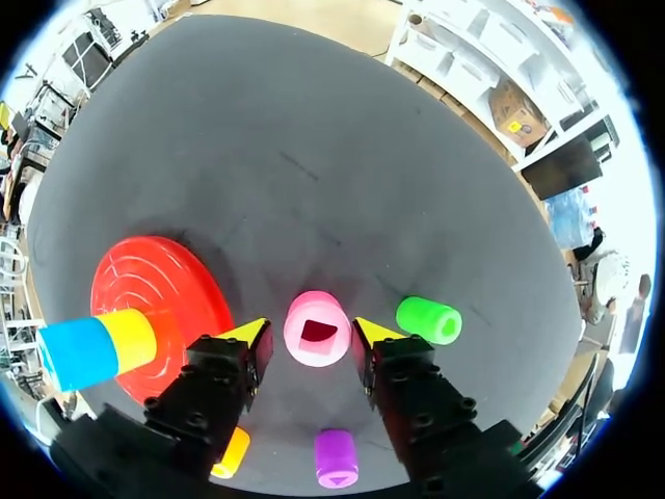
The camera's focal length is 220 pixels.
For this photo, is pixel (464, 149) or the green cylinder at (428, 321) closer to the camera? the green cylinder at (428, 321)
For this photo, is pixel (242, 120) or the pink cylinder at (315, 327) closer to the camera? the pink cylinder at (315, 327)
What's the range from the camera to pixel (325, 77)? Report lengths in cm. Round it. roughly 18 centimetres
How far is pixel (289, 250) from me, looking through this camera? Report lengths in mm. roughly 161 millimetres
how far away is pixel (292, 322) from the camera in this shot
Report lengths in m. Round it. roughly 0.10 metres
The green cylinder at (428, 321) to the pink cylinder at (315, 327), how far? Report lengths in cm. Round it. roughly 7 centimetres
